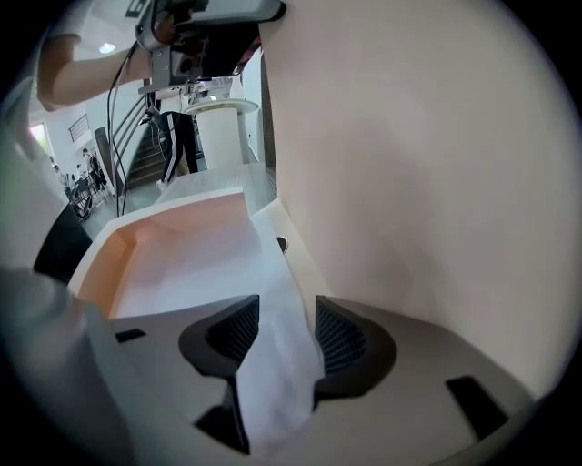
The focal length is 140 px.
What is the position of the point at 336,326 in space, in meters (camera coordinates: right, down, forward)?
(0.026, 0.054, 0.067)

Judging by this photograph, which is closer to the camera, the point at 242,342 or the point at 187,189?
the point at 242,342

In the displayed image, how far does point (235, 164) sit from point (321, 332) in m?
1.16

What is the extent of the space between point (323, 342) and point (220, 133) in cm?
112.5

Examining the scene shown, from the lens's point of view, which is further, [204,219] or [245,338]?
[204,219]

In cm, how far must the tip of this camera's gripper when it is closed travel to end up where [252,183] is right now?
31.0

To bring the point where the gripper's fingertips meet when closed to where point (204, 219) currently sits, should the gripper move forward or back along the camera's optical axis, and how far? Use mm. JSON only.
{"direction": "forward", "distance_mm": 60}

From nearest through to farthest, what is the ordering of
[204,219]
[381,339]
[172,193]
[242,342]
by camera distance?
1. [381,339]
2. [242,342]
3. [204,219]
4. [172,193]

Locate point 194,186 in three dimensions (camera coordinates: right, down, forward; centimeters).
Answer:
(-28.0, -13.2, 34.1)

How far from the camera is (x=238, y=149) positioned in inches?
35.32

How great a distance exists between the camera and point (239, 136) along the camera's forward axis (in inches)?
32.78

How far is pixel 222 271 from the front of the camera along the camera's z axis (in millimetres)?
143

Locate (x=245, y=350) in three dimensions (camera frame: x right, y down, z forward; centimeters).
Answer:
(-2.9, 7.9, 7.1)

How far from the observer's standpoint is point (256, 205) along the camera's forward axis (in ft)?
0.88

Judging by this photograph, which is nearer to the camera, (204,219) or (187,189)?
(204,219)

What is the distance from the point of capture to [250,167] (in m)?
0.43

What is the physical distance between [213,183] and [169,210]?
0.25m

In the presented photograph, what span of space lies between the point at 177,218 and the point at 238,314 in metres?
0.15

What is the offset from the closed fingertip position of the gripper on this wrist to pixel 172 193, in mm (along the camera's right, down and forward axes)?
(-330, -162, 207)

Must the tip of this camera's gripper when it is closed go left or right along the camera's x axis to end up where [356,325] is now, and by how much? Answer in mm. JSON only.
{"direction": "right", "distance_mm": 38}

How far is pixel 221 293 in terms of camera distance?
0.13 meters

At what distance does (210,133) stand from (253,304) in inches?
43.20

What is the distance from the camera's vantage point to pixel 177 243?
0.519 feet

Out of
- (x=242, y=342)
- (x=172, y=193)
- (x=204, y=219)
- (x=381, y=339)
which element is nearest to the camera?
(x=381, y=339)

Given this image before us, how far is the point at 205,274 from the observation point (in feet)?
0.46

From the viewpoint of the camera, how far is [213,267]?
149 millimetres

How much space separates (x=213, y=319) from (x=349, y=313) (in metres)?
0.07
